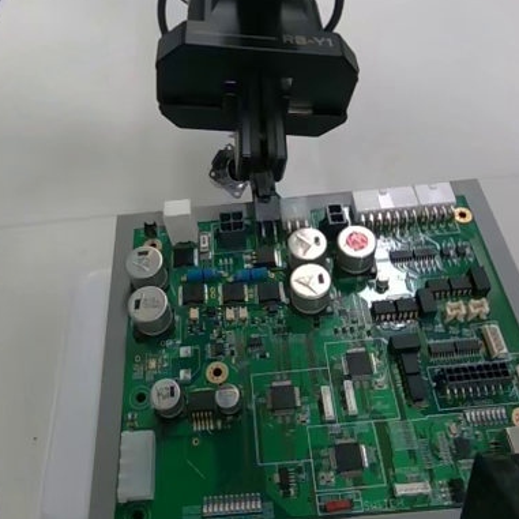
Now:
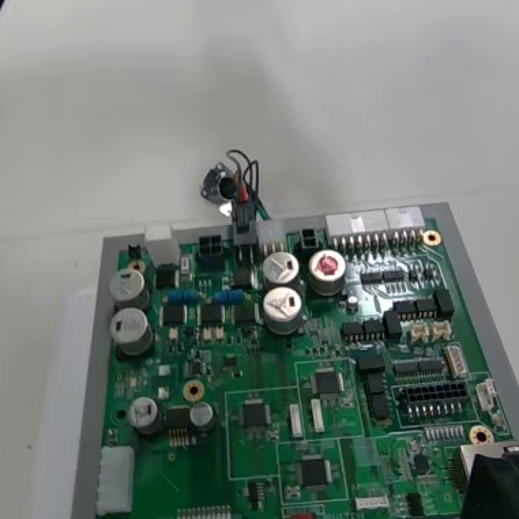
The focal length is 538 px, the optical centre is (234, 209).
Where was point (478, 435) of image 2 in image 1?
out of view
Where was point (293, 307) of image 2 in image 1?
[322, 284]
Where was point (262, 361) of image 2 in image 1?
[289, 342]
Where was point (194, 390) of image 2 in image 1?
[217, 372]
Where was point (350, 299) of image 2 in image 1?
[380, 277]
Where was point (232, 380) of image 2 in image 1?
[257, 362]
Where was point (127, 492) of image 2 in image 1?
[150, 478]
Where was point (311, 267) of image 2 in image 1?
[339, 243]
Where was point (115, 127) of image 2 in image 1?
[120, 113]
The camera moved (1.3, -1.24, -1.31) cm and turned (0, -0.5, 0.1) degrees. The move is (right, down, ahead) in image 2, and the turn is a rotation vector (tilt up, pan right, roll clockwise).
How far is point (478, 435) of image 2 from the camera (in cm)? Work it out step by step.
Same point in image 1: out of view, so can't triangulate
Depth by eye ~ 21.7 cm
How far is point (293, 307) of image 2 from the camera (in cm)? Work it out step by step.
Same point in image 1: (322, 284)
Lens distortion: small
With the camera's turn undone = (322, 284) rotated by (0, 0.5, -0.1) degrees = (327, 284)
Shift in x = 327 - 293 = 34 px
Pixels from centre = 327 - 234 = 93 px
Depth = (focal length * move right - pixels from centre * move ahead) / shift = (538 * 1.3 - 93 * (-1.31)) / 34 = (699.4 - (-121.83)) / 34 = 821.23 / 34 = 24.2 cm
